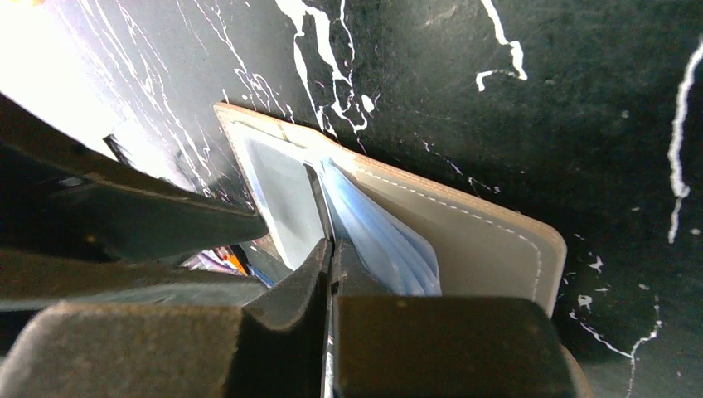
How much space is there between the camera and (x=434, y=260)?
0.360 feet

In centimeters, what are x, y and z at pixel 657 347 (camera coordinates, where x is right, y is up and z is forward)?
(6.7, -3.2, 7.8)

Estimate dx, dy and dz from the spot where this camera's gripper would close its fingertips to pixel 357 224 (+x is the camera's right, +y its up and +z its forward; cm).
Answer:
(1.0, 1.0, -2.3)

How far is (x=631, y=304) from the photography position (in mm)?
76

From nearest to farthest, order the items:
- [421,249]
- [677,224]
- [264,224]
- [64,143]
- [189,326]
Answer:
[189,326]
[677,224]
[421,249]
[64,143]
[264,224]

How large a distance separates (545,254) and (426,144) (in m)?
0.04

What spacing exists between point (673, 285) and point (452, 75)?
0.193 feet

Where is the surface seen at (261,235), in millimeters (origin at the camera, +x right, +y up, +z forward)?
(-46, -16, 182)

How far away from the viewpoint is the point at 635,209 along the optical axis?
6.4cm

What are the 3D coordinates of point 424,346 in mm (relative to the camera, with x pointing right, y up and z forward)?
(6, -12, 31)

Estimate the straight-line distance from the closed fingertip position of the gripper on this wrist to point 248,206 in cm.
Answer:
11.1

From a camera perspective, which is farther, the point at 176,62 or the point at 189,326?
the point at 176,62

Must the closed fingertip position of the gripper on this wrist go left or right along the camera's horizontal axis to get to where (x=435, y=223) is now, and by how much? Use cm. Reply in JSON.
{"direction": "right", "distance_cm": 3.2}

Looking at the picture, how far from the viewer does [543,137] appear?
0.07m

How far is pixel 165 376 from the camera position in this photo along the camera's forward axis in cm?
2.9

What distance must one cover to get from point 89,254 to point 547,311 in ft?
0.59

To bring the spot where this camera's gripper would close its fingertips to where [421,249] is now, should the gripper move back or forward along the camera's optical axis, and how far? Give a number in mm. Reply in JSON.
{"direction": "back", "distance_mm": 38}

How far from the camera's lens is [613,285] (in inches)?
3.03

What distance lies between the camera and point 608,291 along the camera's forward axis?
7.9 centimetres

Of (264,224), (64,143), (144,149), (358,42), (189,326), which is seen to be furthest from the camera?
(144,149)

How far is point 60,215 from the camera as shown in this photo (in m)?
0.14

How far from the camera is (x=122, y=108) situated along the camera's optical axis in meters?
0.35

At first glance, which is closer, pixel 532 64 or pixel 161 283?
pixel 532 64

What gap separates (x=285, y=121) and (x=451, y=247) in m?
0.08

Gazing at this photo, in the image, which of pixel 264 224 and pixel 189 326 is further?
pixel 264 224

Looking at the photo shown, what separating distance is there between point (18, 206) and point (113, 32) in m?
0.14

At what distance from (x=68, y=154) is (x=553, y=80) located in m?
0.17
